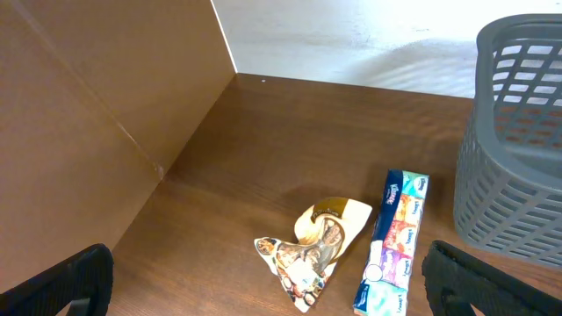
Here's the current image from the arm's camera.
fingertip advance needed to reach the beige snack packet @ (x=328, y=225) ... 34.4 cm
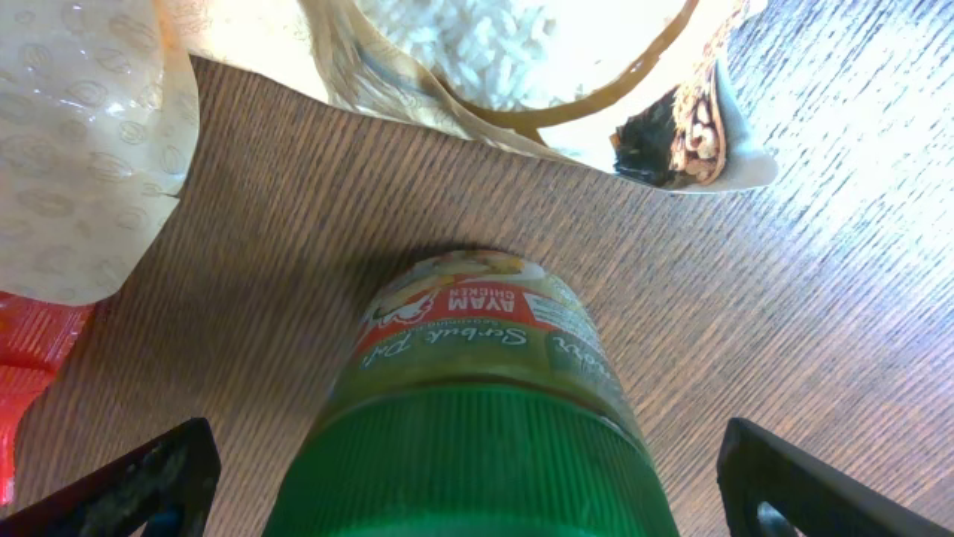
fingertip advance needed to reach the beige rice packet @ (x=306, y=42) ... 4.2 cm
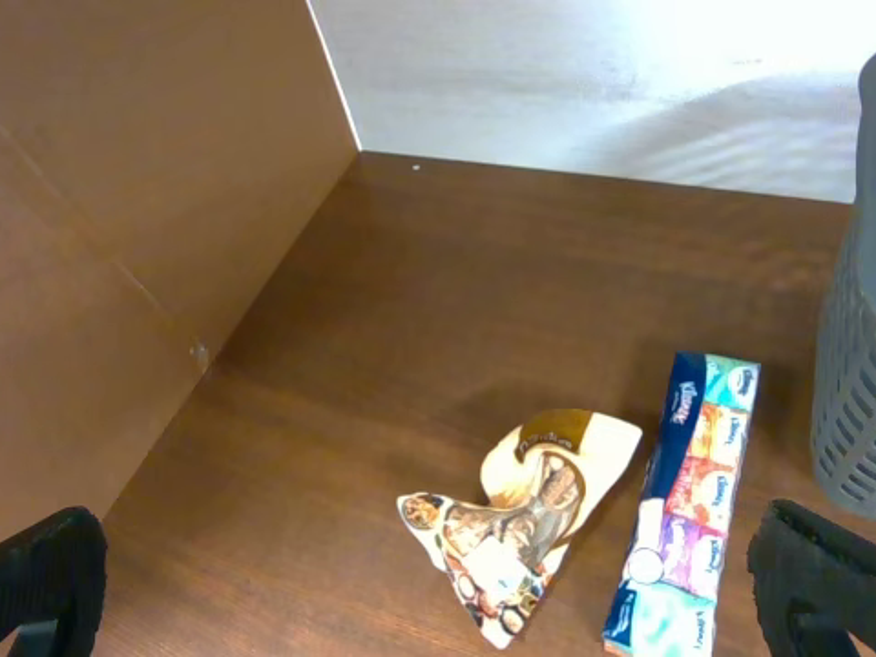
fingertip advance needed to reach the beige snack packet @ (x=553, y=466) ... 34.5 cm
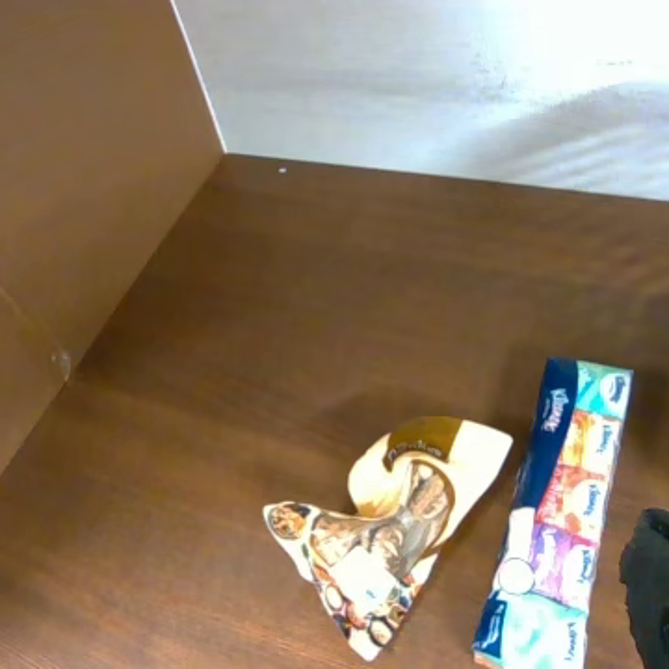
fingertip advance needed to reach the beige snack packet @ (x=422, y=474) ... 34.3 cm
